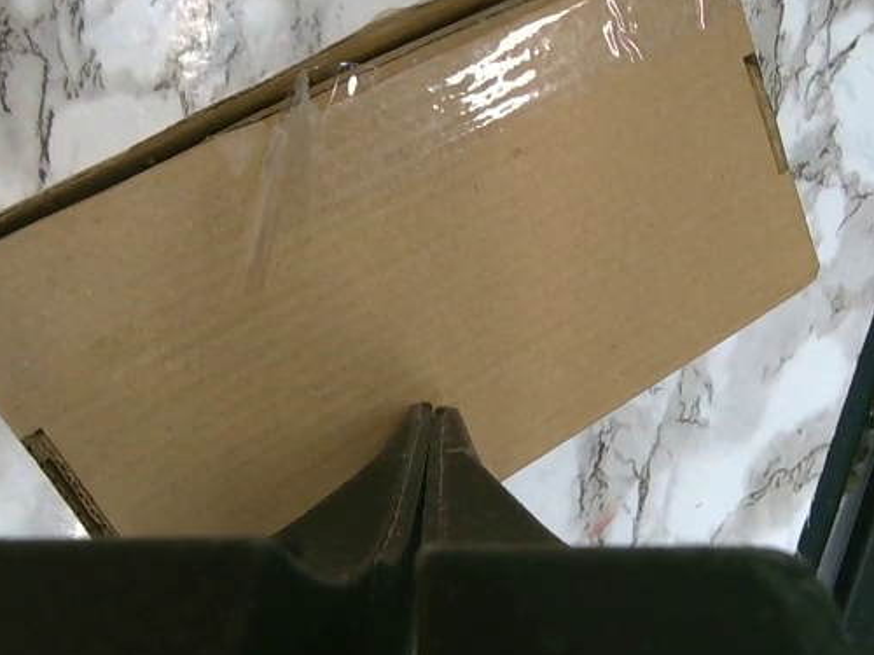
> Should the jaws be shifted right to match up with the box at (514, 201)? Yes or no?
yes
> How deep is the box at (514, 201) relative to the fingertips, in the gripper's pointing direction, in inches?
about 1.4 in
